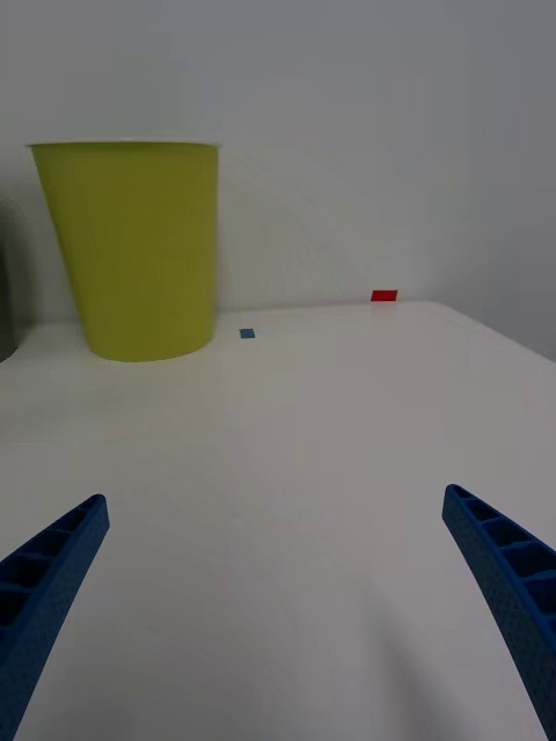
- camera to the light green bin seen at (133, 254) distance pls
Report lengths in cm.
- It's about 46.4 cm away.
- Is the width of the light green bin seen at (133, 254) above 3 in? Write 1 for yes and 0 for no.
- 1
